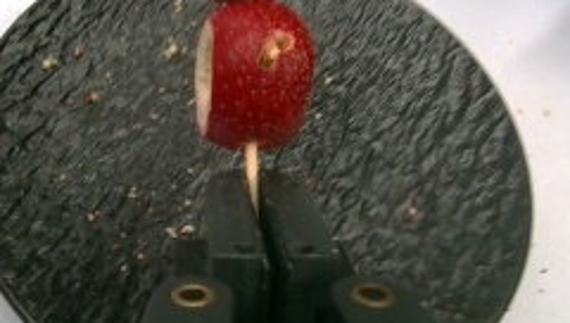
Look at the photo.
### Depth of the thin wooden skewer at (x=250, y=160) from the viewer? Report lengths in inches. Round it. Leave out the unit.
4

### Give me the range from the camera to the round black textured plate at (x=53, y=136). Report lengths in inches. Round it. Leave out the unit.
7

### How far from the camera would you say pixel (x=350, y=127) is? Report lengths in inches. Round it. Leave out the unit.
9

### Would pixel (x=48, y=124) be more than 4 in from the camera in this shot? True or false?
True

### How long would a straight line from the round black textured plate at (x=53, y=136) to pixel (x=46, y=193) be? Report lengths in inches. Round it. Leave out the unit.
1

